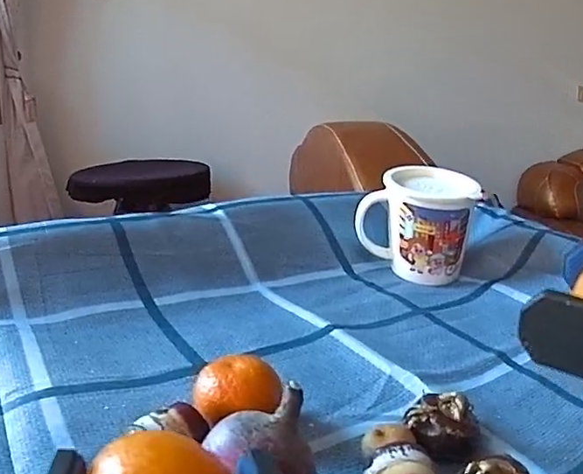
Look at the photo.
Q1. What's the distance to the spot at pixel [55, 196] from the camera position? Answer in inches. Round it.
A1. ~92 inches

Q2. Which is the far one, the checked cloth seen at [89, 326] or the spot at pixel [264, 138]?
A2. the spot at pixel [264, 138]

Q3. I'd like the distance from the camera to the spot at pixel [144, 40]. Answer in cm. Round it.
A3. ~240 centimetres

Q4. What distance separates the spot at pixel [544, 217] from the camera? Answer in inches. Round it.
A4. ~96 inches

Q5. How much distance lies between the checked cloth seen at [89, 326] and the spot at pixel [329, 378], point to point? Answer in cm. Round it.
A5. ~18 centimetres

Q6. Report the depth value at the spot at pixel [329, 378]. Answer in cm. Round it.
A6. ~34 centimetres

